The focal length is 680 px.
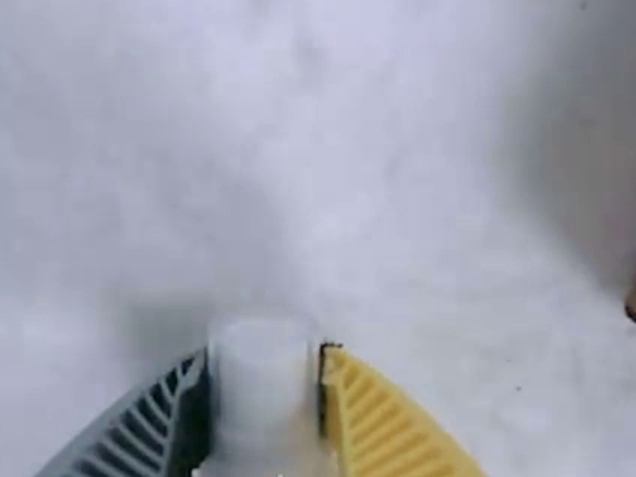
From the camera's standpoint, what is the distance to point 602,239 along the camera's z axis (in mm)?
136

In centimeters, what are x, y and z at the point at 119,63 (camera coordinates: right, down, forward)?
(-3.7, -3.3, 12.8)

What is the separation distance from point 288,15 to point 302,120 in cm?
1.9

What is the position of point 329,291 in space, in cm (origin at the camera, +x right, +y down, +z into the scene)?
(0.2, 1.1, 13.6)

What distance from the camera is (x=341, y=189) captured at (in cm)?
13.3

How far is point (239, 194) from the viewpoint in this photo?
13.2 cm

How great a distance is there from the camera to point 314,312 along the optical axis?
13.7cm

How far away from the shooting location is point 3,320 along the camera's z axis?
13.5 cm

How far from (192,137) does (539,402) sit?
89 mm

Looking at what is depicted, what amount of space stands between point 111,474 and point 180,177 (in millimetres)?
60

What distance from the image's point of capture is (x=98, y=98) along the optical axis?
12.9cm

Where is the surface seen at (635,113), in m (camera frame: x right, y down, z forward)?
(0.060, -0.024, 0.133)

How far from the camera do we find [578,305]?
0.14 m

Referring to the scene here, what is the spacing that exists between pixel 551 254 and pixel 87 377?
97 mm

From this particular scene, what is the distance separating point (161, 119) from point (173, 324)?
4.1 centimetres

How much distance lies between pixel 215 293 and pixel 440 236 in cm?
4.6

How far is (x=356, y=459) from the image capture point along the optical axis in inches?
3.93

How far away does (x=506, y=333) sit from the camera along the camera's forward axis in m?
0.14
